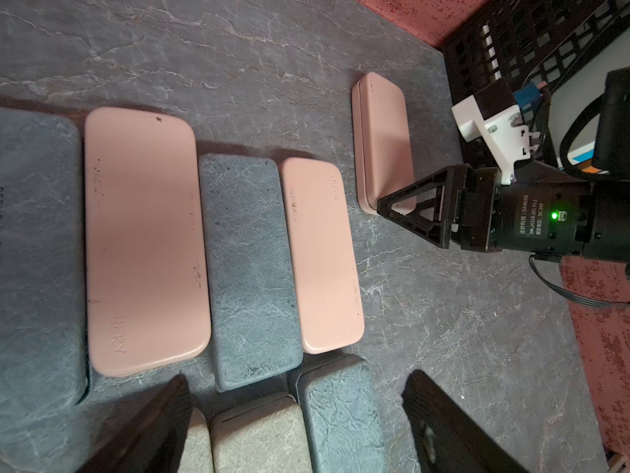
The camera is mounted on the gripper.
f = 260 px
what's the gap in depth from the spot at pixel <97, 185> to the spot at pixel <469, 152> 0.301 m
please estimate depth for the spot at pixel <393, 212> 0.279 m
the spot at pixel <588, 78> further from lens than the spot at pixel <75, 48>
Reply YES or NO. YES
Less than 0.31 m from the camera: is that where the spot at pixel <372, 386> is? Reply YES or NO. YES
